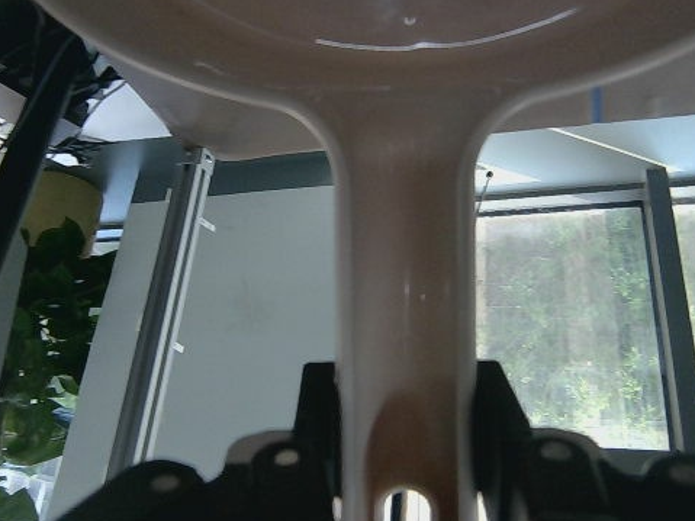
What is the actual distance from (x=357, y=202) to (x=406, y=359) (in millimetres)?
33

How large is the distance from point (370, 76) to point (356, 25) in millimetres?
33

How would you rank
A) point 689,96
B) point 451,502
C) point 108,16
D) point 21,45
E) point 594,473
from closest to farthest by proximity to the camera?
point 594,473, point 451,502, point 108,16, point 689,96, point 21,45

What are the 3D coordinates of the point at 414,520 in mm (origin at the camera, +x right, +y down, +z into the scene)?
(14, 56, 149)

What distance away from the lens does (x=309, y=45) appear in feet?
0.577

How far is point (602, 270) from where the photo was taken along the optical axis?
6.197 ft

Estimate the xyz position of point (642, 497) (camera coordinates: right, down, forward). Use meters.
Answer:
(0.045, 0.036, 0.104)

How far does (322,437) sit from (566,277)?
190.1cm

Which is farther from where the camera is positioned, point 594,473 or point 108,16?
point 108,16

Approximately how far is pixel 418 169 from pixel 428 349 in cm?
3.6

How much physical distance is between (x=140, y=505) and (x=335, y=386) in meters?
0.055

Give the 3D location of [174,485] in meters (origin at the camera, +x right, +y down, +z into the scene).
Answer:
(-0.025, 0.032, 0.100)

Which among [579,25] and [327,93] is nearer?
[327,93]

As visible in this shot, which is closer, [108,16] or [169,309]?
[108,16]

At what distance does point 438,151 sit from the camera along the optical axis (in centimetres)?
13.8

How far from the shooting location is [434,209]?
0.450ft

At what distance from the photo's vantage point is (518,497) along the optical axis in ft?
0.346

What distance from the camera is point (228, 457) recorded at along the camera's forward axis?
0.369 ft

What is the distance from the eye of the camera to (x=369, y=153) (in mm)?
140

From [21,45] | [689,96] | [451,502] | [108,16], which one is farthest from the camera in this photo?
[21,45]

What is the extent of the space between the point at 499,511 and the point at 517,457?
16mm

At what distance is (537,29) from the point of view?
0.568 feet

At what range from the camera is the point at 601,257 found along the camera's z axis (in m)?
1.903
